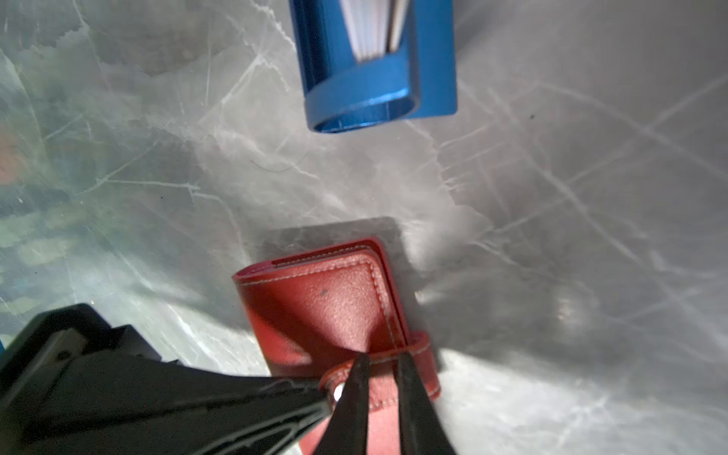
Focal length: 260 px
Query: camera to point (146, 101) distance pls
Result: roughly 13.1 centimeters
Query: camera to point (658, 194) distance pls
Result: roughly 6.7 centimeters
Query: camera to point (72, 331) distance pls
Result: roughly 10.0 centimeters
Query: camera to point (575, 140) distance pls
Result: roughly 7.1 centimeters
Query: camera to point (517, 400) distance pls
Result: roughly 9.7 centimeters
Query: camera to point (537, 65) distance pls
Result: roughly 7.0 centimeters
